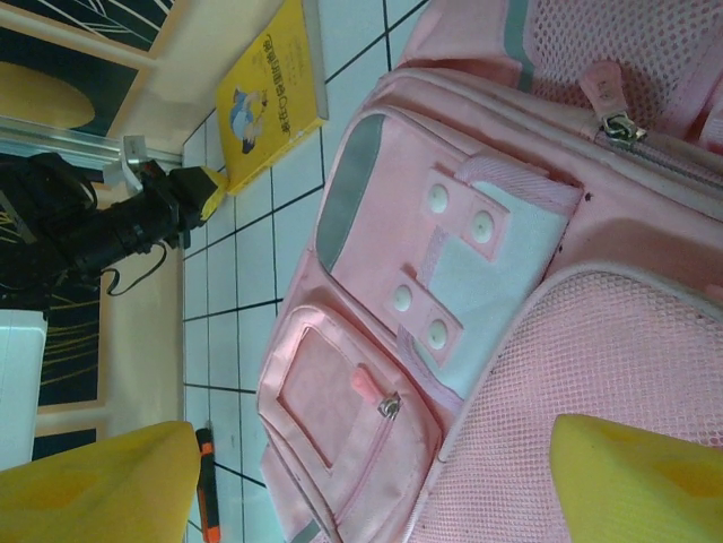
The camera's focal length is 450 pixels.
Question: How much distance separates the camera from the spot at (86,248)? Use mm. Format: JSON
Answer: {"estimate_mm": 448}

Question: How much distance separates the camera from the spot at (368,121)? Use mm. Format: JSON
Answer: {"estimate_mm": 272}

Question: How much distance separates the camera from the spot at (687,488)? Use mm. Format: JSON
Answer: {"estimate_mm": 68}

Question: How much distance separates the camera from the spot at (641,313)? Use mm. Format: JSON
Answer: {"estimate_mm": 134}

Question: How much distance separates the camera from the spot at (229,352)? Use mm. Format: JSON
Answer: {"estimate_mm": 573}

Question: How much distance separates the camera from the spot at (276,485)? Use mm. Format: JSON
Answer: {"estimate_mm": 351}

